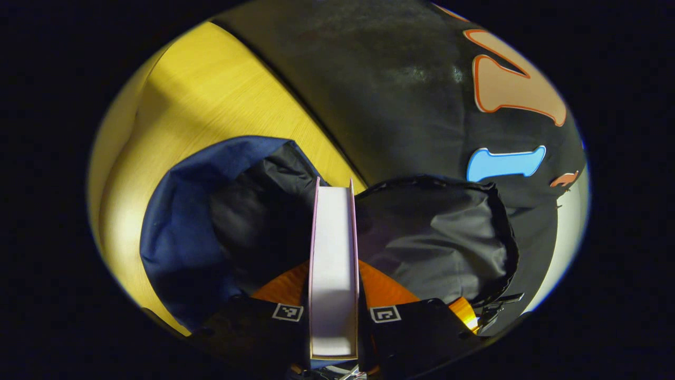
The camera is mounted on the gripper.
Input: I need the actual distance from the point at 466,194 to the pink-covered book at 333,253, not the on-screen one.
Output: 16.2 cm
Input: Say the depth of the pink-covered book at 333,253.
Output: 11.3 cm
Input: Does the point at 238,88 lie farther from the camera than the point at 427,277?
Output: Yes
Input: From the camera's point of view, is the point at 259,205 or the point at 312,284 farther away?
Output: The point at 259,205
